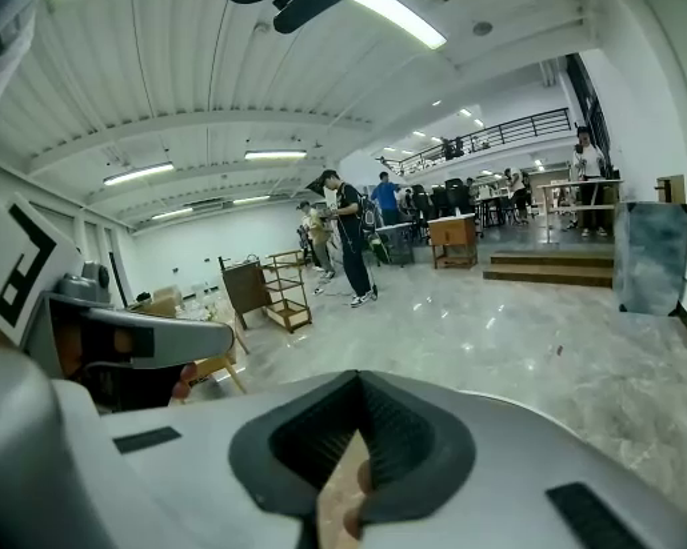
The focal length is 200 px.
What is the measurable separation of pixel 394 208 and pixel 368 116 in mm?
1775

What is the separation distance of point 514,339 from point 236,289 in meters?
2.594

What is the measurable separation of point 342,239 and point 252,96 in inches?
84.49

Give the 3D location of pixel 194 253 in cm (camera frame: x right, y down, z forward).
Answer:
(-391.3, -51.8, 468.2)

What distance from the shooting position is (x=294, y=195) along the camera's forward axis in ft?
16.494

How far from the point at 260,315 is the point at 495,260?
317.2 cm

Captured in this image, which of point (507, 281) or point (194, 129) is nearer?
point (507, 281)

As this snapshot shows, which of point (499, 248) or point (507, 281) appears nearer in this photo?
point (507, 281)

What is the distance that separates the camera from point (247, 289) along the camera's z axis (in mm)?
2250

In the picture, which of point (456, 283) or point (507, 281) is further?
point (456, 283)

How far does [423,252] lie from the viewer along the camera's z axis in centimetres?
335.3

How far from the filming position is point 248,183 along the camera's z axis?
15.441 feet

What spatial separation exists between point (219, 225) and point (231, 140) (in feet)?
8.385

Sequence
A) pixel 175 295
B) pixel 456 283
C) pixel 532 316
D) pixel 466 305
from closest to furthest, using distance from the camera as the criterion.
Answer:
pixel 532 316, pixel 466 305, pixel 456 283, pixel 175 295

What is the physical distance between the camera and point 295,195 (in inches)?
198.53

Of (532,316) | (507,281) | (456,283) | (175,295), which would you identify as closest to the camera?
(532,316)

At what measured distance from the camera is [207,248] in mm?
4765

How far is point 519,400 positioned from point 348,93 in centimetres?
361.6

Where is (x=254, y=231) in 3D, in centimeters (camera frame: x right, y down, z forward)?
(-230.4, -109.8, 494.4)

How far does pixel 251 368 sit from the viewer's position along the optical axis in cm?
146.1

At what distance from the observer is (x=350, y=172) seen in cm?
442.9

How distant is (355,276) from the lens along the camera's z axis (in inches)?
89.25

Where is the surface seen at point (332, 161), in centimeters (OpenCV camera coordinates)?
(-28.6, -265.5, 438.5)
